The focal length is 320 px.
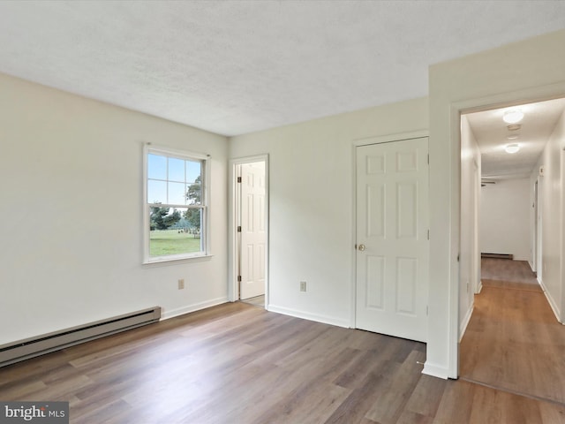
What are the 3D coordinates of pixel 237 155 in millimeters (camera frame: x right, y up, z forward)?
(-663, 833, 4805)

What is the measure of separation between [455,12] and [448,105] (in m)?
0.79

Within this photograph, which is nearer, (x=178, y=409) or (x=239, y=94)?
(x=178, y=409)

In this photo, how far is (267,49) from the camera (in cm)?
238

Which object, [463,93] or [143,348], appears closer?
[463,93]

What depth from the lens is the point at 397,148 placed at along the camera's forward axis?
11.3 ft

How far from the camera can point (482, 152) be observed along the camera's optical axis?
5777 millimetres

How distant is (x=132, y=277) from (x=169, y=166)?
1455mm

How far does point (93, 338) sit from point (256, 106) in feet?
9.79

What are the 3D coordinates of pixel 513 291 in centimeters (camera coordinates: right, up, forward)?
(395, -137, 553)

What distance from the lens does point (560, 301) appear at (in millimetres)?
3961

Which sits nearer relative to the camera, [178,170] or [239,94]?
[239,94]

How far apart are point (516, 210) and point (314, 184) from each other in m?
8.42

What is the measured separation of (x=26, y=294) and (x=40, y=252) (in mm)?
386

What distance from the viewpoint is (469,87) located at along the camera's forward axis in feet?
8.22

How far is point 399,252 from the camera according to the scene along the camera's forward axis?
343cm

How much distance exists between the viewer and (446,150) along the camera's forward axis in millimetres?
2588

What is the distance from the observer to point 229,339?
3402mm

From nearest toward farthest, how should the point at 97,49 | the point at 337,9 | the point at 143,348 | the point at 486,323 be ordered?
the point at 337,9 < the point at 97,49 < the point at 143,348 < the point at 486,323

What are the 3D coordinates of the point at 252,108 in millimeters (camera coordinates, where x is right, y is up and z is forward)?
(-331, 1160, 3615)

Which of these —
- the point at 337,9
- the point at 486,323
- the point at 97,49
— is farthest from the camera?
the point at 486,323

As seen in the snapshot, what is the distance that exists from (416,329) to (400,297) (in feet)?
1.12

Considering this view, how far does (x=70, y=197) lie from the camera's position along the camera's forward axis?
3.21 meters
